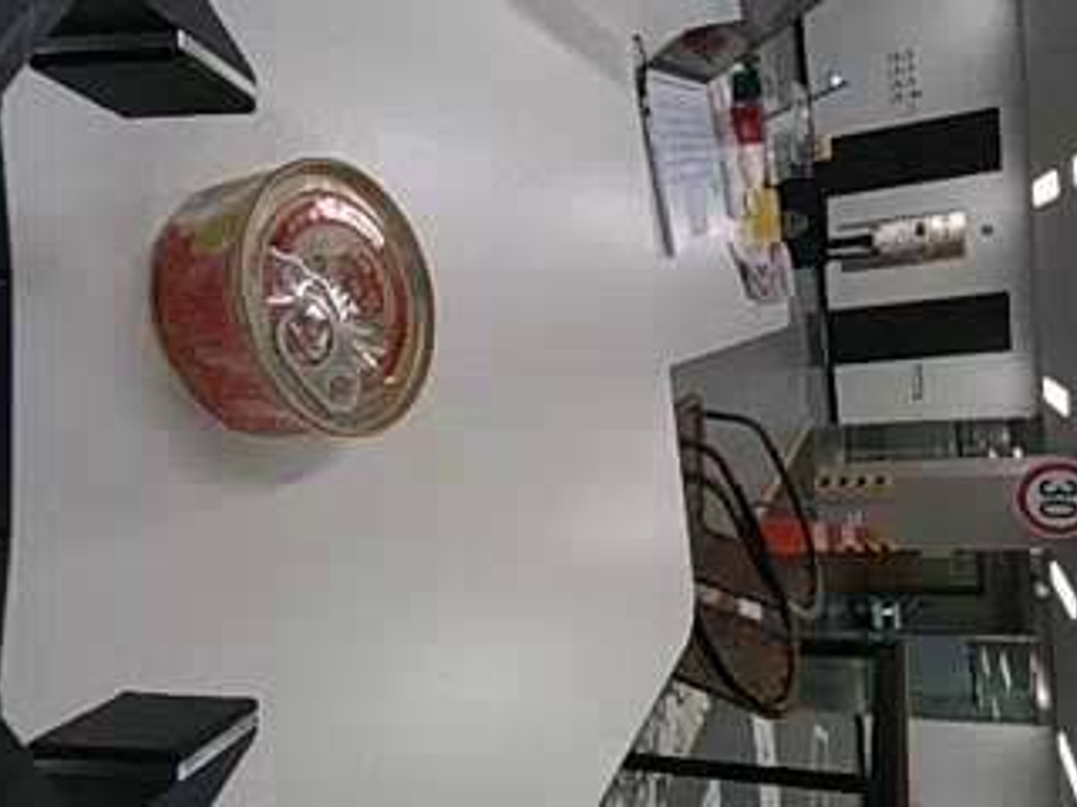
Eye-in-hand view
Prompt: need width of the can at [297, 297]
Use cm. Just the number.
Response: 8

Prompt: What distance is the can at [297, 297] from the camera at? Use cm. Just the number.
Response: 19

